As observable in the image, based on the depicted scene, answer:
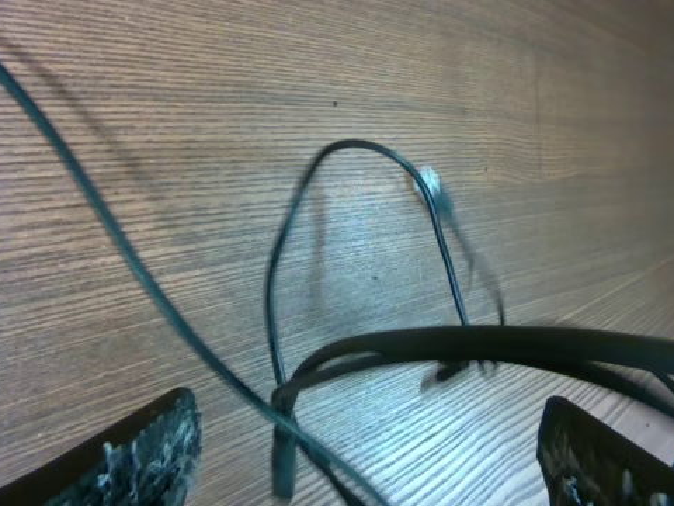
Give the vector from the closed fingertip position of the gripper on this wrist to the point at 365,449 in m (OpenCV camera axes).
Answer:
(0.009, 0.073, 0.153)

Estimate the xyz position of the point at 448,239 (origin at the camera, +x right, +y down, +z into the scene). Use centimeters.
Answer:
(7.2, -0.8, 28.7)

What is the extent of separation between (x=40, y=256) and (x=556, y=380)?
1.224 ft

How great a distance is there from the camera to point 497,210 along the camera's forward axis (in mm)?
318

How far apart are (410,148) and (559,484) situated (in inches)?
8.37

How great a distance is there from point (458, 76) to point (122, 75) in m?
0.20

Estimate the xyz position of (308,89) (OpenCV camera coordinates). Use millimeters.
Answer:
(-14, -80, 224)

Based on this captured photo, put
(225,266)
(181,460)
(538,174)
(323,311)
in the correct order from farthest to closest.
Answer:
(538,174) → (323,311) → (225,266) → (181,460)

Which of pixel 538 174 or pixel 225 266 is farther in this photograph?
pixel 538 174

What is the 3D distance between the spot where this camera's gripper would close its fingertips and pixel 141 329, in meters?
0.12

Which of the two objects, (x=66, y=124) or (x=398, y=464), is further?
(x=398, y=464)

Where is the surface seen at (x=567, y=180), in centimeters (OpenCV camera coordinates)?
(20.1, -6.3, 38.0)

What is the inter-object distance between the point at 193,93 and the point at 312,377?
140 millimetres

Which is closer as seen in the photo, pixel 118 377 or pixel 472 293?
pixel 118 377

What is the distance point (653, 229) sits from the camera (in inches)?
19.81

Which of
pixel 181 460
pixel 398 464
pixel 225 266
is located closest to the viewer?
pixel 181 460

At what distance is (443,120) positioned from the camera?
11.14 inches

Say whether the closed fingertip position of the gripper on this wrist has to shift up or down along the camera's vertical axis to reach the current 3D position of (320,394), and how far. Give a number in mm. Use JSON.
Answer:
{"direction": "down", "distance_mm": 37}

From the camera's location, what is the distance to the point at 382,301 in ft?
0.84

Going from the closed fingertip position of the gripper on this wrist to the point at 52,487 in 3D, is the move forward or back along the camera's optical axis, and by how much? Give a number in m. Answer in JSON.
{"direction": "back", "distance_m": 0.036}

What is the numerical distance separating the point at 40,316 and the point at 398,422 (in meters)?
0.19

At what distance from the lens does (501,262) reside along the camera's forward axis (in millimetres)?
322

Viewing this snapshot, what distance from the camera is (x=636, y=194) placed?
1.552ft

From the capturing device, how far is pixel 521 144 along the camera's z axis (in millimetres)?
336

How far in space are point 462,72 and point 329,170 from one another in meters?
0.13

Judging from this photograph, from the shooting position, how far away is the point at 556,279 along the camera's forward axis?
37.0 cm

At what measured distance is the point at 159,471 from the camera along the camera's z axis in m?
0.08
